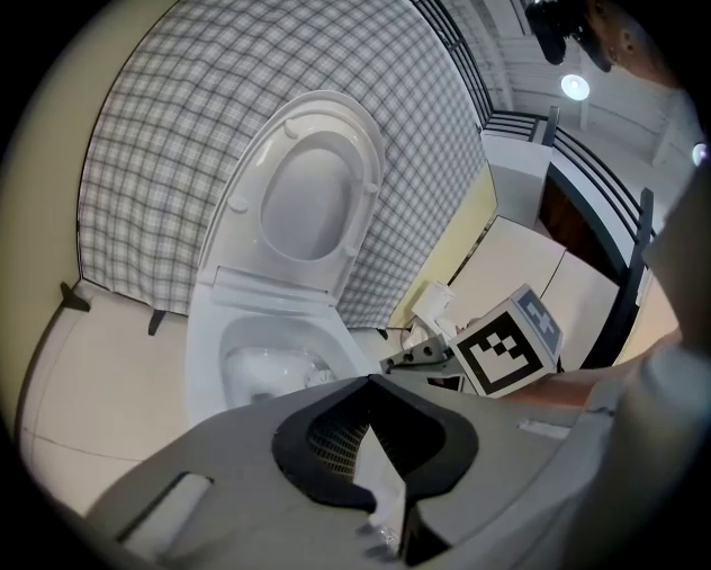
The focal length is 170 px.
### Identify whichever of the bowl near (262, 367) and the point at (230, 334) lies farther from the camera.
bowl near (262, 367)

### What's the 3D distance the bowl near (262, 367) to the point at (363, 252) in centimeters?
69

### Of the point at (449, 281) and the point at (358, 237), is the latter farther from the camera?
no

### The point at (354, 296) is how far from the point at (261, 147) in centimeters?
87

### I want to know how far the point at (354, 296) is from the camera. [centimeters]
104

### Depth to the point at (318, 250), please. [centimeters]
46

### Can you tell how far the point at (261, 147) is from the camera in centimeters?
25

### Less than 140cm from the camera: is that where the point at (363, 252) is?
yes

